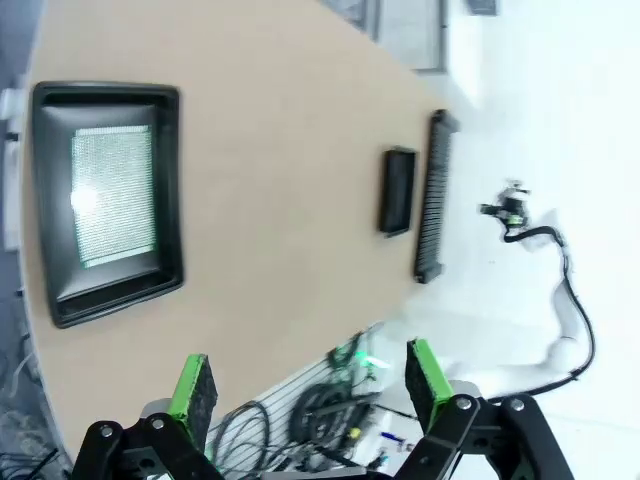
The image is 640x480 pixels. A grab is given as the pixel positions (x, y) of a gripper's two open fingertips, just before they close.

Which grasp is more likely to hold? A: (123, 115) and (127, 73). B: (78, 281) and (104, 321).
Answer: A

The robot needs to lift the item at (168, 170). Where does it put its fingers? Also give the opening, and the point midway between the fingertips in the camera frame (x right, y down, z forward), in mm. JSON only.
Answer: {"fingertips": [[19, 212], [55, 205]], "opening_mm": 33, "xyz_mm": [-220, -27, 223]}

